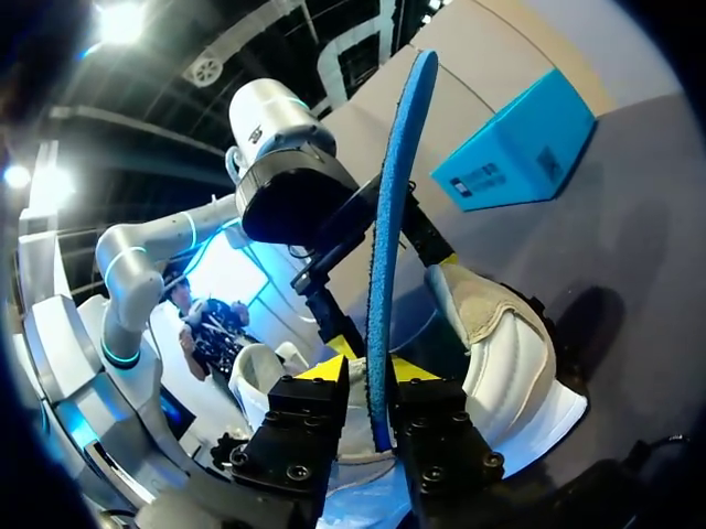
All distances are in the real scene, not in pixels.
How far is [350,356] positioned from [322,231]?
0.101 meters

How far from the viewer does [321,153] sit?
173 millimetres

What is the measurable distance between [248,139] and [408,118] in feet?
0.647

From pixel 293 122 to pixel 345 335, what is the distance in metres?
0.198

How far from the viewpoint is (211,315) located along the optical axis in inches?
46.00

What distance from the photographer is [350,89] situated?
14.754 feet

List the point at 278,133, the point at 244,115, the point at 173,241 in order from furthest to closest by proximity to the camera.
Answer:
the point at 173,241
the point at 244,115
the point at 278,133

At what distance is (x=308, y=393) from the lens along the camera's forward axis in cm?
7.5

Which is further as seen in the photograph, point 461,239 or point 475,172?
point 461,239

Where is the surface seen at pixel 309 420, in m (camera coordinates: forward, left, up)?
(0.067, 0.021, -0.052)

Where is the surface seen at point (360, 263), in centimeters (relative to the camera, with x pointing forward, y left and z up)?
(185.2, 6.6, 5.7)

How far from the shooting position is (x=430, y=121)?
5.204ft

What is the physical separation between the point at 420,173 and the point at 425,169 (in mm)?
54

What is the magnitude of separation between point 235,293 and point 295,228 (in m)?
1.834

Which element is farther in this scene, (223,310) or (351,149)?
(351,149)

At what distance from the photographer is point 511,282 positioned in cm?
23.1

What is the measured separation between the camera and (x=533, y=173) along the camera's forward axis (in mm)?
257

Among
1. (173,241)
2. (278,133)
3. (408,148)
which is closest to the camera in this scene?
(408,148)

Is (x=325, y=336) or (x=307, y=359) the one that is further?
(x=307, y=359)

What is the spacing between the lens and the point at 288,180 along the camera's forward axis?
0.124 meters

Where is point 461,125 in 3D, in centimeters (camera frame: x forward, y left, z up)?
(153.3, -77.2, 121.1)

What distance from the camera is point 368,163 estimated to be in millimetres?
1749

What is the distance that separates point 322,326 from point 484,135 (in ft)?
1.129
